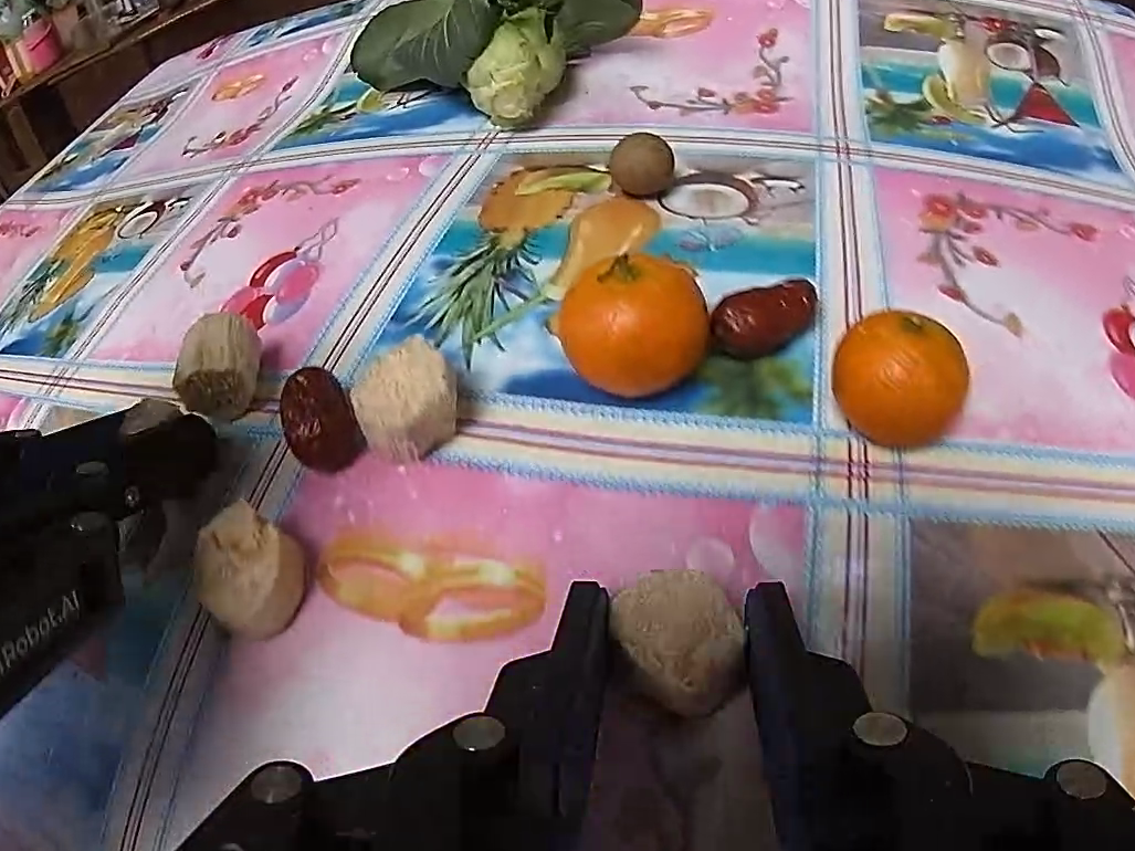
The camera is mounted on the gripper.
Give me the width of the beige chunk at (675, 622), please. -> ~2.1 centimetres
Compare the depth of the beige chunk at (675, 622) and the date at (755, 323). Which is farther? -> the date
